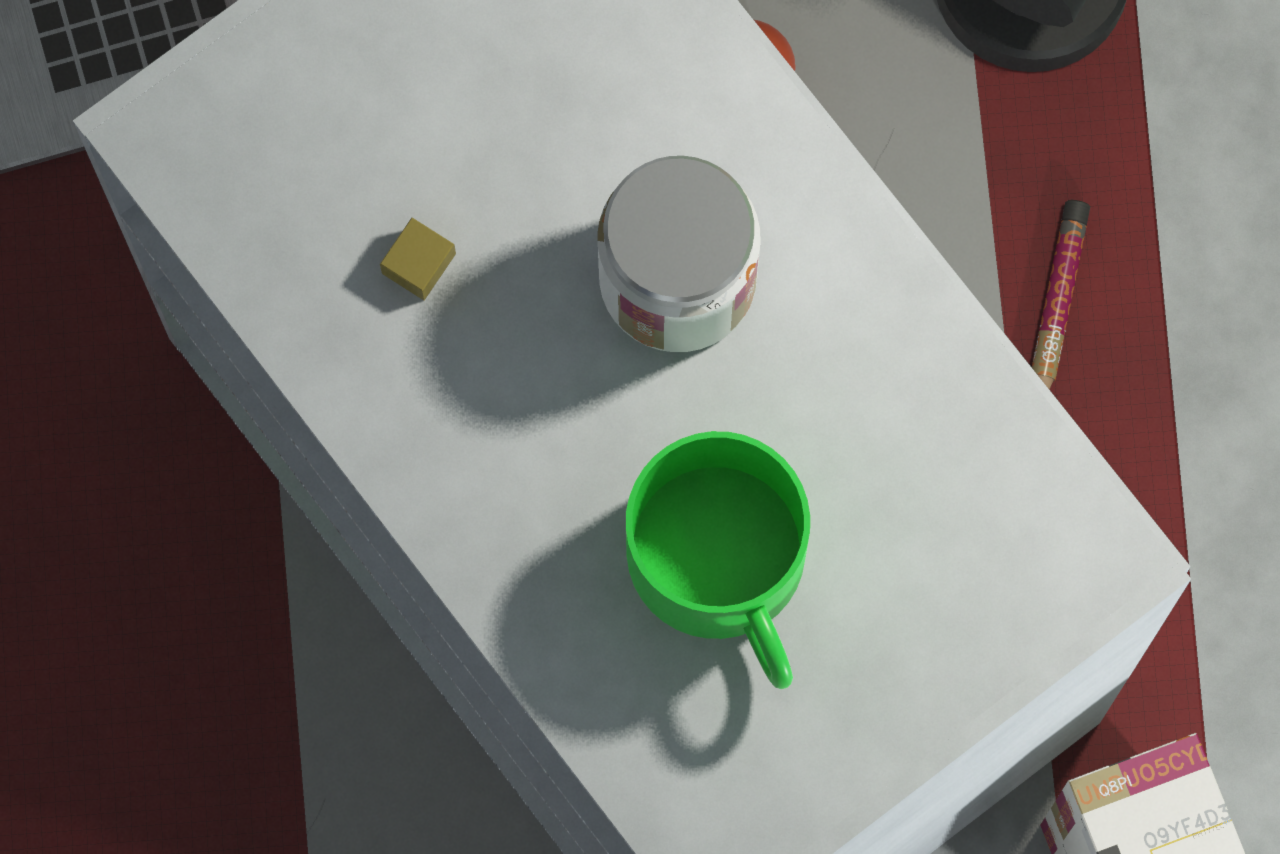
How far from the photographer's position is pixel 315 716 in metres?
2.81

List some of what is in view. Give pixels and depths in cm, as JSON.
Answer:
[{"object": "marker", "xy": [1060, 290], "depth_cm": 284.1}, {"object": "mug", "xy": [720, 540], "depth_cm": 232.9}]

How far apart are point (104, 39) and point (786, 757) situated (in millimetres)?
785

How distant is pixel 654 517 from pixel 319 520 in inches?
20.65

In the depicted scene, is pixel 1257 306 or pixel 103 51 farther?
pixel 1257 306

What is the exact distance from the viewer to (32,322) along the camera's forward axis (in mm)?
2854

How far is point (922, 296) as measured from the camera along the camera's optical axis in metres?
2.36

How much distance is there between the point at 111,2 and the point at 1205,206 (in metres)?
0.95

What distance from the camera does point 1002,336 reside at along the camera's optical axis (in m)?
2.35

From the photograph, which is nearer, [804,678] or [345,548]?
[804,678]

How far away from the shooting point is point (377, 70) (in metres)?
2.38

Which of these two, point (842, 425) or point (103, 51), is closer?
point (842, 425)

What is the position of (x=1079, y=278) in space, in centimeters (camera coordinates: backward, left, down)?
(-285.8, -25.8, -8.7)

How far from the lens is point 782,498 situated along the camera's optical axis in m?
2.33

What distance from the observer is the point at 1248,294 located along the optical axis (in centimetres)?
348.3

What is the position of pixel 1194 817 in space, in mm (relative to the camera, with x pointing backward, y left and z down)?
(-2597, -296, 209)

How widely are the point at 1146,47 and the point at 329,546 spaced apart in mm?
952

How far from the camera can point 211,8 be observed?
2879 millimetres
